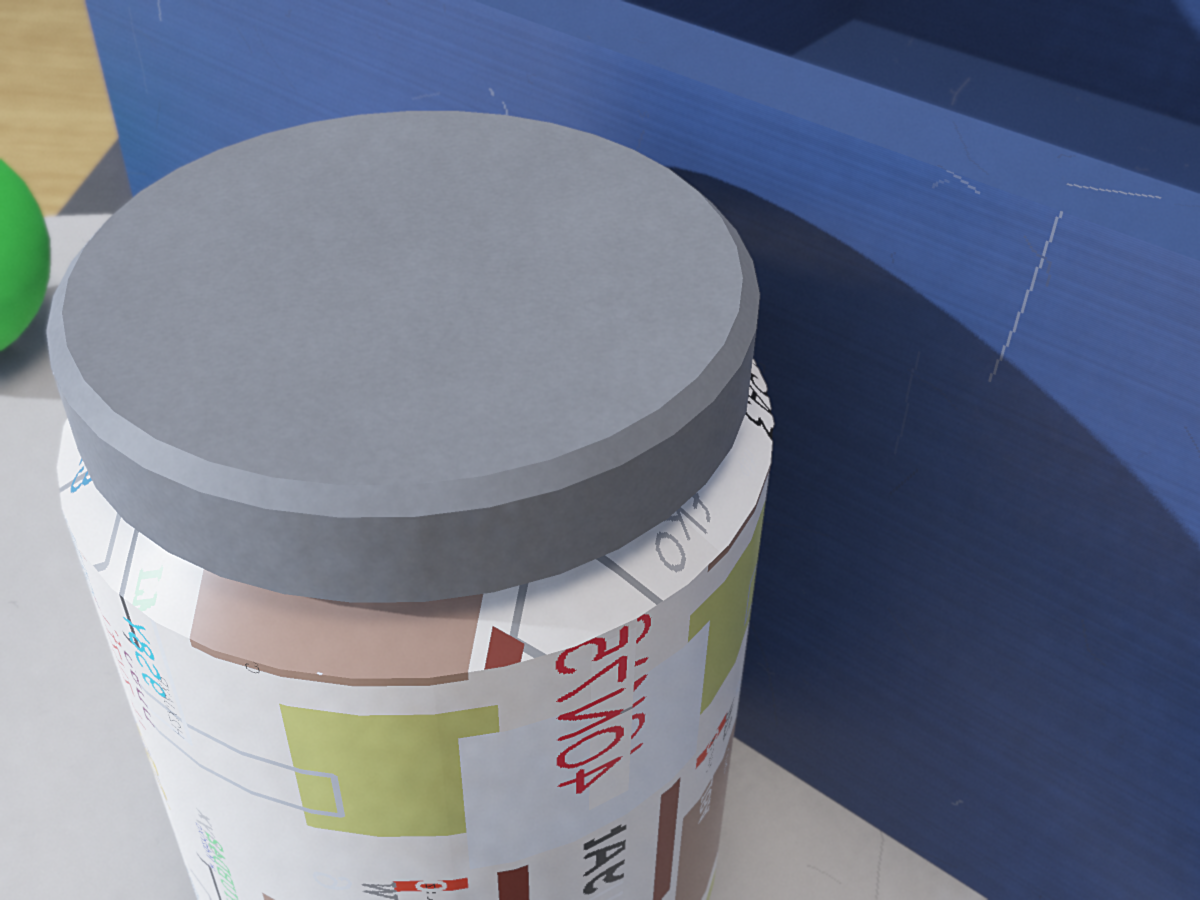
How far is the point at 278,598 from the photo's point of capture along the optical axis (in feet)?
0.413

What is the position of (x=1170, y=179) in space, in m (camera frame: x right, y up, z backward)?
(0.169, 0.080, -0.387)

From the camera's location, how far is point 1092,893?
19.5 centimetres

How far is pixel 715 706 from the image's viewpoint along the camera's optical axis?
0.159 meters

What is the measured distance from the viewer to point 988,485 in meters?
0.168

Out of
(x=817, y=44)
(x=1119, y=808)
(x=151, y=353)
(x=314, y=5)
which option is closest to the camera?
(x=151, y=353)

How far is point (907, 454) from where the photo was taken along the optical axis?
174 millimetres

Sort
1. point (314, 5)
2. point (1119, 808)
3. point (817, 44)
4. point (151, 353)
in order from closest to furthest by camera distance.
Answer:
point (151, 353) → point (1119, 808) → point (314, 5) → point (817, 44)

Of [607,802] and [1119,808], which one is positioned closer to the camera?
[607,802]

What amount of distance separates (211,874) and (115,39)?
163 mm

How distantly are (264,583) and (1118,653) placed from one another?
0.358 ft

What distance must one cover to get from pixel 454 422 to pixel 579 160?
5.2cm

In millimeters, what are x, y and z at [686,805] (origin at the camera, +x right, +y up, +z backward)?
(11, -45, -165)

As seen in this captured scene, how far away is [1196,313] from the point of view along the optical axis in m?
0.138

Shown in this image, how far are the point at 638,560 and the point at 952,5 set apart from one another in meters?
0.372

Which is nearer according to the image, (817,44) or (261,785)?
(261,785)

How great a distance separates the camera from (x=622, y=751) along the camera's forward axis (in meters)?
0.144

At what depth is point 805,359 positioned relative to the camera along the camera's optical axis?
0.178m

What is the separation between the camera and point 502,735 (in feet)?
0.435

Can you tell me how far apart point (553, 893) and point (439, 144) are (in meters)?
0.092

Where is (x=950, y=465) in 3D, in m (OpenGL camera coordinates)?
(0.046, -0.002, -0.171)

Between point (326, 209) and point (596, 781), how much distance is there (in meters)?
0.072

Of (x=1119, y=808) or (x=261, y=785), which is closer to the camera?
(x=261, y=785)
